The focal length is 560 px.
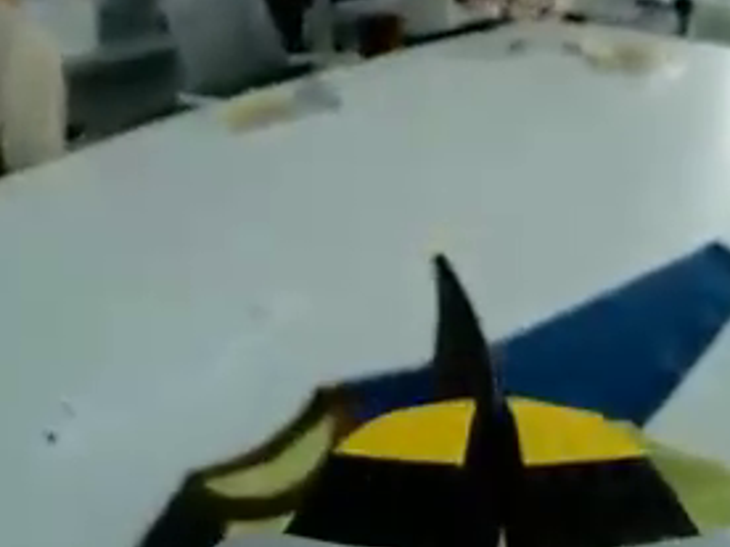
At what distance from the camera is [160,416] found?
0.422 m

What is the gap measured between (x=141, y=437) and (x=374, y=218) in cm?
38.0

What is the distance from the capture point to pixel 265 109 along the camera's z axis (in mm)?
1010

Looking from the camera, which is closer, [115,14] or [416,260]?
[416,260]

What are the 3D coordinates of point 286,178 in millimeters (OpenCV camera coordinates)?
(-109, -127, 767)

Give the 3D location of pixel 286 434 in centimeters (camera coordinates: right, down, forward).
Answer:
(-6.1, 11.9, 40.3)

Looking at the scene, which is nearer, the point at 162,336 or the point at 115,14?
the point at 162,336

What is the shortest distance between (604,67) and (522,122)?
49.0cm

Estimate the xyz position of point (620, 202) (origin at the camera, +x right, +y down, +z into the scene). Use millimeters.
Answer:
(321, -84, 656)

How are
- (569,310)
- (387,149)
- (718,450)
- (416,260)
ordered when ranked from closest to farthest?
(718,450) → (569,310) → (416,260) → (387,149)

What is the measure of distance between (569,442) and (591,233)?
1.838ft

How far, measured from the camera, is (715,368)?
1.329ft

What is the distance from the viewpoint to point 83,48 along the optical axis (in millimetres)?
1922

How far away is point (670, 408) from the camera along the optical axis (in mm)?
383

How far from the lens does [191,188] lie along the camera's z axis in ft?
2.481

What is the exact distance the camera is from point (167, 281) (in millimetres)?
573

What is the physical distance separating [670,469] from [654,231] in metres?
0.347

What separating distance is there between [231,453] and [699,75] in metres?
1.335

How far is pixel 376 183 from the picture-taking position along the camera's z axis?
2.428 ft

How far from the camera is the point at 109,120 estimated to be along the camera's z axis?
2.034 metres

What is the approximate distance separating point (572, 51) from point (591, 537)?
59.67 inches

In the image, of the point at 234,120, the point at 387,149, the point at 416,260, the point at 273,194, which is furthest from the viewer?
the point at 234,120
